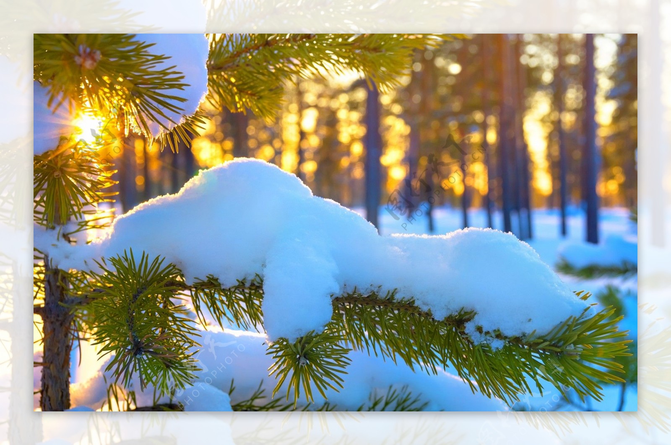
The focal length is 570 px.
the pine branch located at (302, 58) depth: 596 millimeters.
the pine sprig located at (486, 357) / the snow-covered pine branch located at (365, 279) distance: 110 millimeters.
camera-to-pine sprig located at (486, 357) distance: 439 millimeters.
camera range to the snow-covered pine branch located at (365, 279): 448 millimeters.
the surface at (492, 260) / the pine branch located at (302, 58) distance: 298 millimeters.
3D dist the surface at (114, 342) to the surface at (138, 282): 59 millimeters.
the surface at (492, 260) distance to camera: 442 millimeters.
